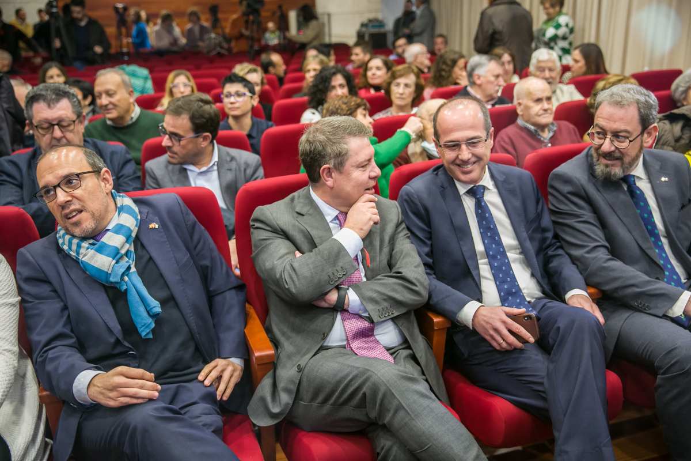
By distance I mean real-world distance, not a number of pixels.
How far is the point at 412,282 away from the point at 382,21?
10.6m

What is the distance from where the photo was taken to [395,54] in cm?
912

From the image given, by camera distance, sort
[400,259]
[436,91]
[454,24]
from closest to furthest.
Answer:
[400,259] < [436,91] < [454,24]

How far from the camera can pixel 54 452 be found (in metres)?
1.61

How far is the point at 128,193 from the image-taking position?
78.7 inches

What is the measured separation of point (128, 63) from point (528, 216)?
8718 mm

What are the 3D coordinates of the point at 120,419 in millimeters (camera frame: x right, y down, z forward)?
(-571, 479, 1556)

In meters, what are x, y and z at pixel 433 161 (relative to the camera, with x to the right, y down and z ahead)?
(0.33, -0.26, 2.28)

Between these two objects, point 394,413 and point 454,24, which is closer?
point 394,413

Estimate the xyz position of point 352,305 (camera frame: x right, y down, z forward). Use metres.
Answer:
(0.02, 0.21, 1.76)

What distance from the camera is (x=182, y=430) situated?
1.52m

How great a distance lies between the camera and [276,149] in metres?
3.17

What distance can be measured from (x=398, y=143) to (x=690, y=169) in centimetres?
115

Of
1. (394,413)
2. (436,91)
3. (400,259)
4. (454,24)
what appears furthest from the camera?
(454,24)

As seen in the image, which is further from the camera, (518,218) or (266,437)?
(518,218)

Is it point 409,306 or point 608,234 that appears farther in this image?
point 608,234

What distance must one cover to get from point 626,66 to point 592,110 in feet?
14.8

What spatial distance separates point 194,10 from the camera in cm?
1158

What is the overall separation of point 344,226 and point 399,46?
24.9 ft

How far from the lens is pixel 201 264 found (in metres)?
1.90

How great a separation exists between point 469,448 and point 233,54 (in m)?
10.2

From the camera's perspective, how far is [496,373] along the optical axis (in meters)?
1.83

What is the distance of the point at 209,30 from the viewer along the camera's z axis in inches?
448
